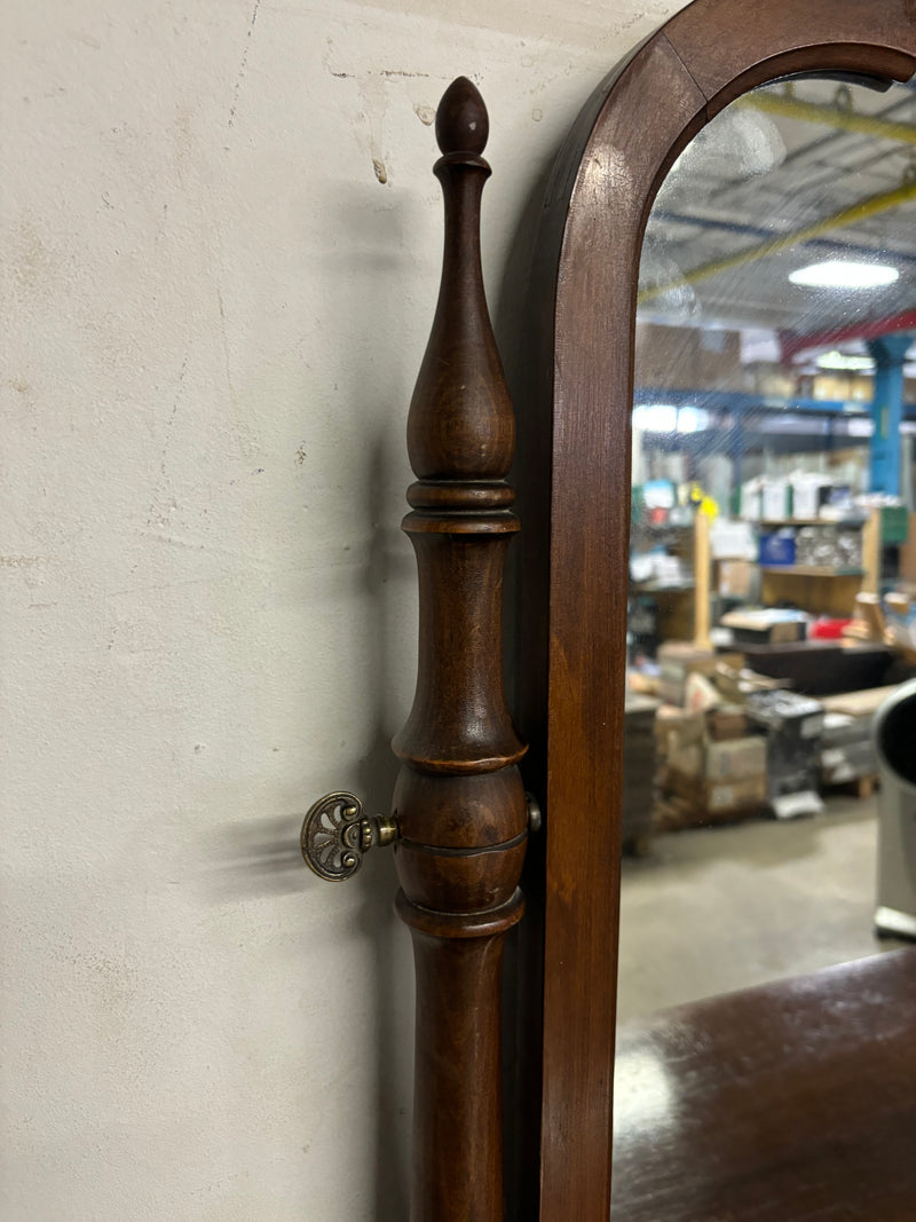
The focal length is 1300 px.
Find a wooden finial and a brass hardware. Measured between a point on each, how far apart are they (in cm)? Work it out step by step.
Wooden finial: at (462, 119), depth ≈ 57.0 cm
Brass hardware: at (342, 835), depth ≈ 59.0 cm
Gap in the image plane ≈ 32.1 cm
Depth gap = 59.0 - 57.0 = 2.0 cm
Total distance = √(gap in the image plane² + depth gap²) = √(32.1² + 2.0²) = 32.2 cm
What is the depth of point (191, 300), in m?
0.584
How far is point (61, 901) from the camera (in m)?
0.588
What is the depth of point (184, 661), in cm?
59.7
